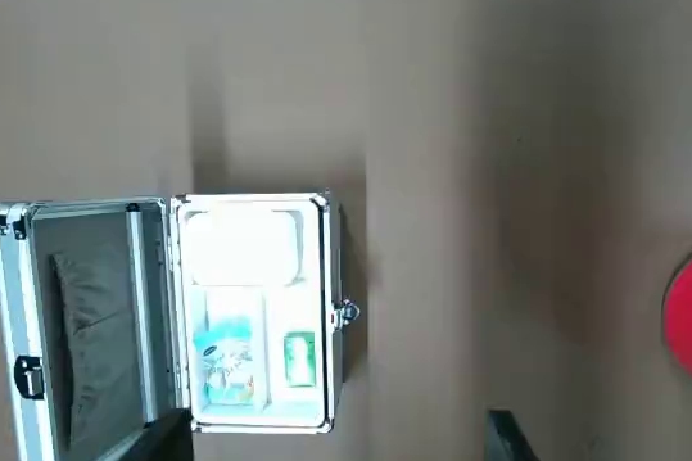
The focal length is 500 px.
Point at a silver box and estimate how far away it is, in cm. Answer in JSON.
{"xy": [155, 230], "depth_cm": 50.2}
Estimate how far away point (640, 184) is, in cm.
59.0
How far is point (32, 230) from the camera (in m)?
0.35
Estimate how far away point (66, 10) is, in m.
0.59
